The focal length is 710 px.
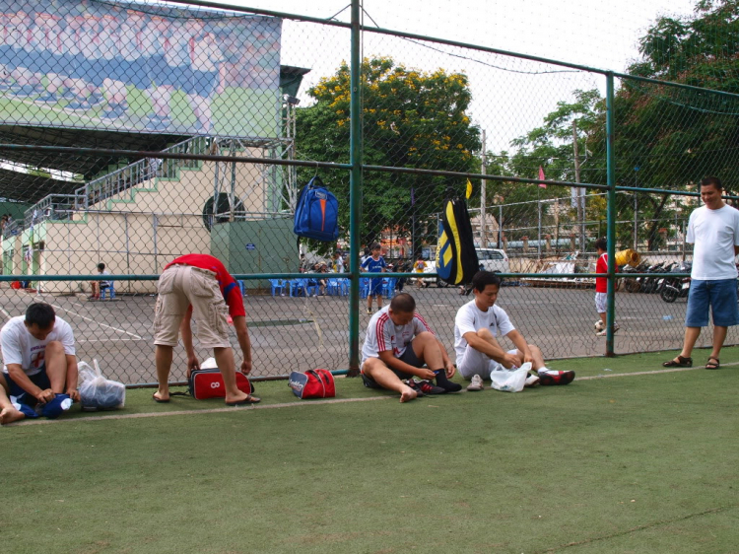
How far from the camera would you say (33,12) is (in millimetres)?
12375

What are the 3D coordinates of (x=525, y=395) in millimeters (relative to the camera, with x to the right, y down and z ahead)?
(1216, 925, 5562)

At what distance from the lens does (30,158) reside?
6422 millimetres

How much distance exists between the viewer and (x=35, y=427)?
439 centimetres

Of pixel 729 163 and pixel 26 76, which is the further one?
pixel 26 76

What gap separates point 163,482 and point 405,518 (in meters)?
1.19

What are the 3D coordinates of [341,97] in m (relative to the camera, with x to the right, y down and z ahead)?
(-0.26, -1.67, 6.62)

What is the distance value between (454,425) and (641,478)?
4.61 feet

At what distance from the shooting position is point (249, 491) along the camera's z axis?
3162mm

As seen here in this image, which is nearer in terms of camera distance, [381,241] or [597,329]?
[381,241]

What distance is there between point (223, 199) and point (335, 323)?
14.3 feet

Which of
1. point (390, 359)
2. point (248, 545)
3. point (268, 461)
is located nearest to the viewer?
point (248, 545)

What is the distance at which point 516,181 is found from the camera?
7363 millimetres

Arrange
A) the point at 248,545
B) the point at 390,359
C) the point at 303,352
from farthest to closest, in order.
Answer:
the point at 303,352
the point at 390,359
the point at 248,545

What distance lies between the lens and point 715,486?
317 centimetres

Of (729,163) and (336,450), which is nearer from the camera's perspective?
(336,450)

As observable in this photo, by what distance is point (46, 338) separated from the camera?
4.81 m

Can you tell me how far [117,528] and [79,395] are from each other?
7.77 feet

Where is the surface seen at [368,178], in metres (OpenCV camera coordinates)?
(-0.01, -0.96, 6.98)

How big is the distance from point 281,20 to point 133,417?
140 inches

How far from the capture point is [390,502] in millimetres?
3010

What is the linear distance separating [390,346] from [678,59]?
6955 mm

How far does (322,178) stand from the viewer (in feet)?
21.8
